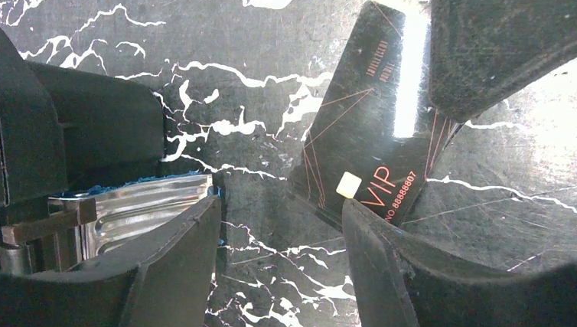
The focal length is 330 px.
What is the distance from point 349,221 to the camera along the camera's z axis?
13.3cm

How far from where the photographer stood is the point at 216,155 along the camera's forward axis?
0.658ft

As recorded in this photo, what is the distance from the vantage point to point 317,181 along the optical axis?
0.16 m

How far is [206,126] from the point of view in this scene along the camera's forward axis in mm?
201

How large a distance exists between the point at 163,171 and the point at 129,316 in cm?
16.5

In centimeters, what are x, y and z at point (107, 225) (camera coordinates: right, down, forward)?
(-8.2, 2.8, 14.9)

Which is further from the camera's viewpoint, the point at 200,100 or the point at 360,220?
the point at 200,100

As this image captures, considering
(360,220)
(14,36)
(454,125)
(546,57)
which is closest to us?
(546,57)

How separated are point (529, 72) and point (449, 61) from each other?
0.02m

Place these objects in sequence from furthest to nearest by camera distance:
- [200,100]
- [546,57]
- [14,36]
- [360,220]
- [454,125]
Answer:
[14,36] → [200,100] → [454,125] → [360,220] → [546,57]

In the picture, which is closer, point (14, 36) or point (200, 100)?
point (200, 100)

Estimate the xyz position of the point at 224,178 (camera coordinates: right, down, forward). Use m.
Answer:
(-0.039, 0.009, 0.200)

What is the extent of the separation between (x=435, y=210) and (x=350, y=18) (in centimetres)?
10.0

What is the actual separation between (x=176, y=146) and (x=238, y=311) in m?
0.11

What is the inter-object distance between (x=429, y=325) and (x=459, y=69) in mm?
58

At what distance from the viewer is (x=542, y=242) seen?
0.14 metres

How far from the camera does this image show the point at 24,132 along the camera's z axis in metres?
0.11

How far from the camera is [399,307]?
7.7 cm

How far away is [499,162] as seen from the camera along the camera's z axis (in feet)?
0.47

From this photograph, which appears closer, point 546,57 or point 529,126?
point 546,57

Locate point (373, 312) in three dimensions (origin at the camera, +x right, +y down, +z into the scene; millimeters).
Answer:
(26, 45, 100)

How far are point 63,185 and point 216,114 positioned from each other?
9.1cm

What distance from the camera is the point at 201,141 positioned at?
20.4cm
